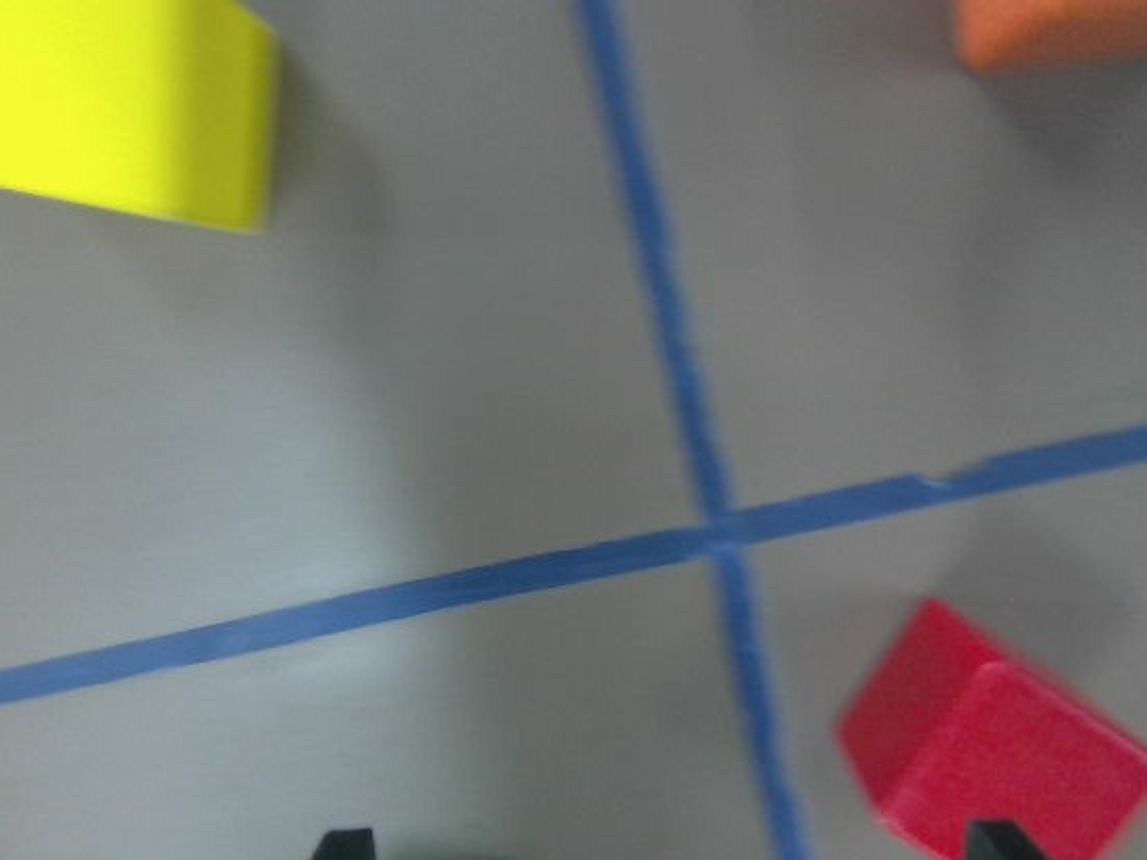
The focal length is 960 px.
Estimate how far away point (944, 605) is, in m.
0.260
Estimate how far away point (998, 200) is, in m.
0.238
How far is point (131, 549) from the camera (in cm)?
26.3
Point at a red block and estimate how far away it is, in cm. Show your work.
Location: (958, 736)
Edges: (929, 851), (1052, 678)
Span in the image = √((1052 - 929)² + (851 - 678)²) = 212 px
Actual span ≈ 4.9 cm
Depth = focal length × actual span / span in the image = 960 × 4.9 / 212 = 22.2 cm
